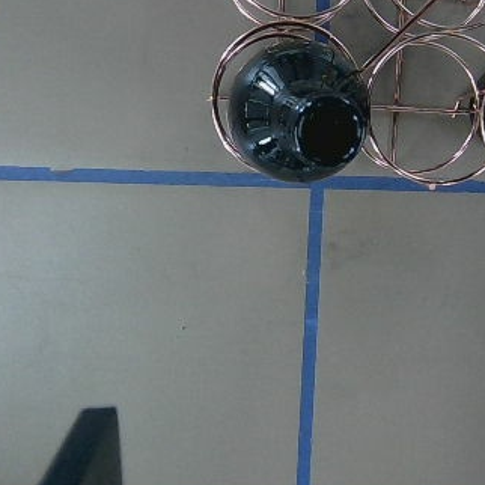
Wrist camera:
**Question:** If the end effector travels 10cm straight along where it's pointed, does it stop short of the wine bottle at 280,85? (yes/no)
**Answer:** Yes

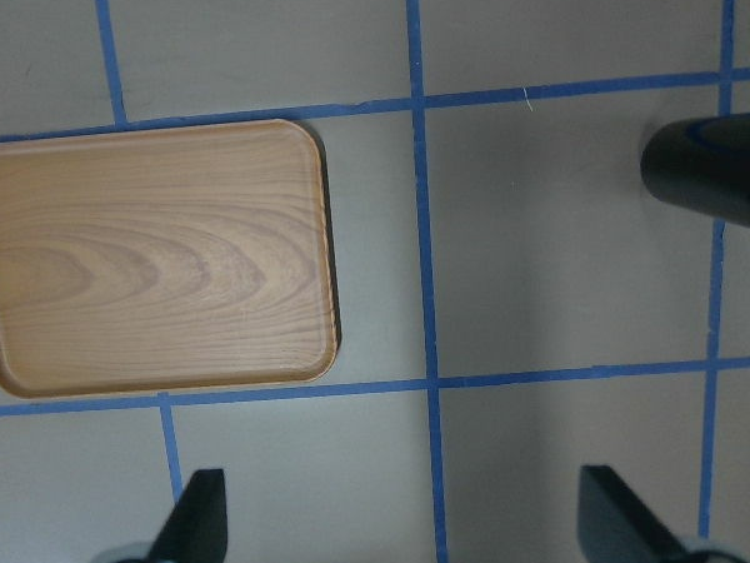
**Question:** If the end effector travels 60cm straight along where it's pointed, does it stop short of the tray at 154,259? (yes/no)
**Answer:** No

